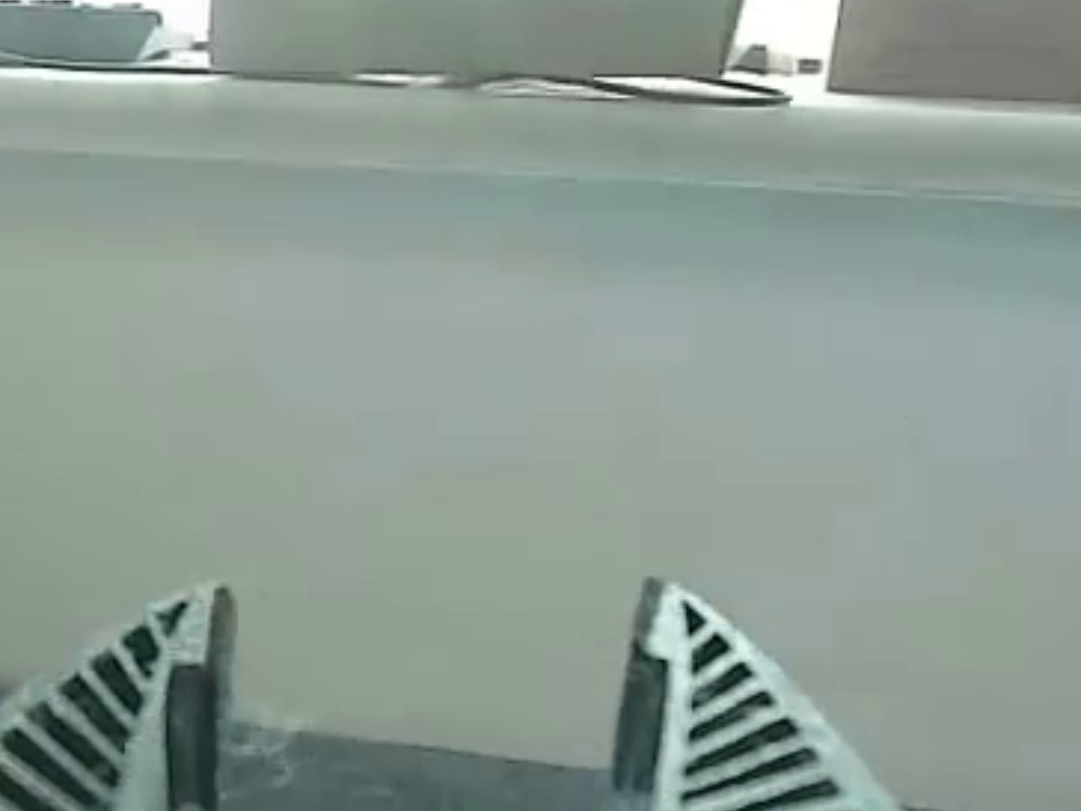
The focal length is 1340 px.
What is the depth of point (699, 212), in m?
0.472
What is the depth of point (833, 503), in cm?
48.9
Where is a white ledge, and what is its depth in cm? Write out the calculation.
Position in the image: (833, 141)
Opposite edges: (307, 165), (310, 85)
Span in pixels = √((310 - 307)² + (165 - 85)²) = 80 px
Real span ≈ 2.8 cm
Depth = focal length · real span / span in pixels = 1340 · 2.8 / 80 = 46.9 cm
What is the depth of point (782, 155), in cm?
43.2
